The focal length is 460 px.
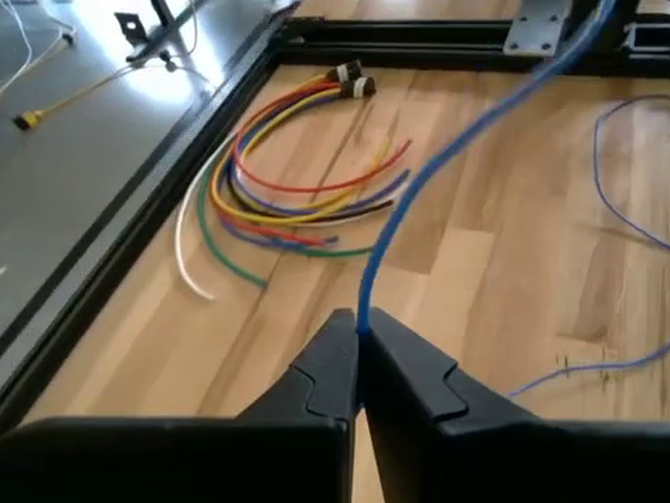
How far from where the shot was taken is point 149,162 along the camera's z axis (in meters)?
1.986

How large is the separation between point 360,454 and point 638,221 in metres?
0.276

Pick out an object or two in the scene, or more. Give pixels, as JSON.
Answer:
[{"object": "strand", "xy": [448, 152]}, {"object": "blue cord", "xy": [364, 311]}]

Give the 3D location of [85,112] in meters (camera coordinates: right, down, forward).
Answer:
(-1.336, -0.744, 2.370)

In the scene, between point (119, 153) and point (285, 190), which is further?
point (119, 153)

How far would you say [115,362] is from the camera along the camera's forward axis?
1.231 ft

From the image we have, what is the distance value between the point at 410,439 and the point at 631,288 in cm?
33.2

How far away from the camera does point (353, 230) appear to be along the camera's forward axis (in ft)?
1.352

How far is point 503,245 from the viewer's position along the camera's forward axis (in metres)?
0.374

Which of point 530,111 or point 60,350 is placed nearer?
point 60,350

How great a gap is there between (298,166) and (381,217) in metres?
0.116

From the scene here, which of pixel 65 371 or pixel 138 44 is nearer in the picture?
pixel 65 371

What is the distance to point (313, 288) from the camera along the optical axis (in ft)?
1.254

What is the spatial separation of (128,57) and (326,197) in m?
2.790

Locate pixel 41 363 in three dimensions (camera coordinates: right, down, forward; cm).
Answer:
(-24.5, 9.4, 36.6)

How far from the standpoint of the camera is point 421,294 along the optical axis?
0.362m

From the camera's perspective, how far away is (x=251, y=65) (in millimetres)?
583

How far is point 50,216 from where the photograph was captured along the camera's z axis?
6.126ft
